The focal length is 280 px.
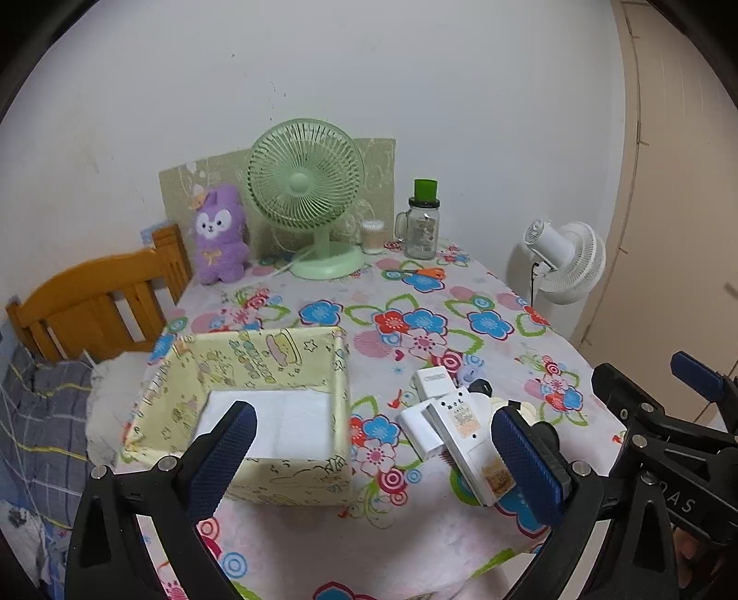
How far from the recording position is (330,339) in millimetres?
292

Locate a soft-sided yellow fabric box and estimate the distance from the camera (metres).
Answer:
(258,365), 0.304 metres

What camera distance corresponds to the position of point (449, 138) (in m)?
0.617

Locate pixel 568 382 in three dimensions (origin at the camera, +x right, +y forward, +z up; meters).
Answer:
(0.286, 0.334, -0.087)

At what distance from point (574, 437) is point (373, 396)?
26.4cm

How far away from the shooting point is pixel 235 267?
1.879 feet

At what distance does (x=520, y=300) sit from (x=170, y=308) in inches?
34.95

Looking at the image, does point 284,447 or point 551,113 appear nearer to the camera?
point 284,447

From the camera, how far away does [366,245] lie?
677 mm

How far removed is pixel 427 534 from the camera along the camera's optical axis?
202 millimetres

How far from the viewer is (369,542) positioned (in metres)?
0.198

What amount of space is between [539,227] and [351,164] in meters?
0.591

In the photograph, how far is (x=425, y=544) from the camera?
193 millimetres

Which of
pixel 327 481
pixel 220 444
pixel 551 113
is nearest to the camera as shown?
pixel 220 444

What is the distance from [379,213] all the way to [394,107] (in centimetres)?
28.8

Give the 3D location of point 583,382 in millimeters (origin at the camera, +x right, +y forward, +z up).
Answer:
(318, 332, -90)

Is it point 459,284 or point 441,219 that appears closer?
point 459,284

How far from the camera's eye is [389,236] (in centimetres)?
74.4
